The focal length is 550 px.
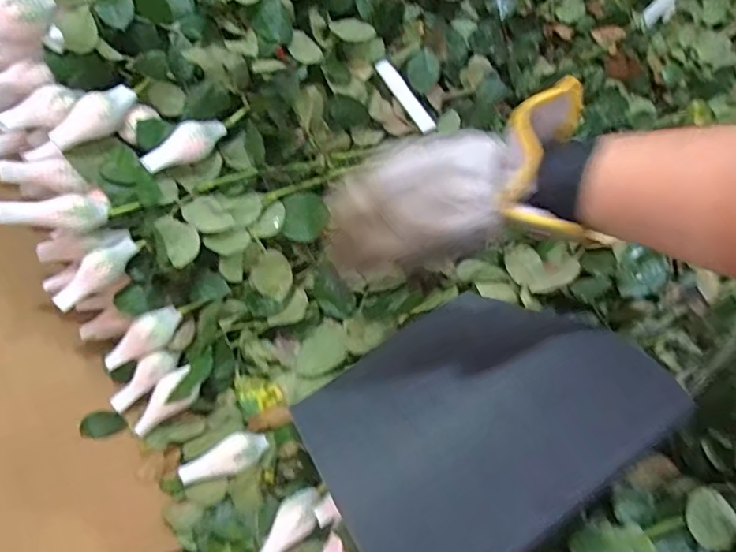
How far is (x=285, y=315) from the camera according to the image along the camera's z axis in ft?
1.852

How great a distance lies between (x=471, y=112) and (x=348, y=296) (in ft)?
0.831

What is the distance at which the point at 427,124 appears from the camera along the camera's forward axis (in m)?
0.609

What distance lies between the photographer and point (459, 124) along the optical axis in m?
0.618

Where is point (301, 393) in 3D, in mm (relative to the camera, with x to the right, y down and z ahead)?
(-67, 120, 564)

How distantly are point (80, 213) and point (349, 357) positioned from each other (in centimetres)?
28.2

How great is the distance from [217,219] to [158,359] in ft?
0.500

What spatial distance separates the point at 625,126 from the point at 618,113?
1.9 centimetres

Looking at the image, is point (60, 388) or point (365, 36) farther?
point (365, 36)

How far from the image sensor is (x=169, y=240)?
487 mm

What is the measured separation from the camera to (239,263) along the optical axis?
1.782 ft

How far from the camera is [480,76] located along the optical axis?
653 millimetres

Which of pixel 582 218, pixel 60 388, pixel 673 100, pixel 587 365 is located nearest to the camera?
pixel 582 218

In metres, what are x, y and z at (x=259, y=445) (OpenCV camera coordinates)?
(-0.104, 0.165, 0.535)

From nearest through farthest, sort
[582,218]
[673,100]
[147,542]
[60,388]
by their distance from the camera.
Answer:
[582,218] → [147,542] → [60,388] → [673,100]

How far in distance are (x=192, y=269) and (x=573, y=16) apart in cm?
61.5

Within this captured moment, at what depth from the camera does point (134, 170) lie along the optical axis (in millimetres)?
508

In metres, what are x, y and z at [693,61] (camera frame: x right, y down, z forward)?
(0.446, -0.295, 0.735)

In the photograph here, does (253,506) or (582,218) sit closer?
(582,218)

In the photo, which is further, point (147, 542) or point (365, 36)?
point (365, 36)

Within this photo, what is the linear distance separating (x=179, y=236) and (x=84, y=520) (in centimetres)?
24.7

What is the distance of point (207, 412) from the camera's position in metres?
0.556

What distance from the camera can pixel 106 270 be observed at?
20.08 inches
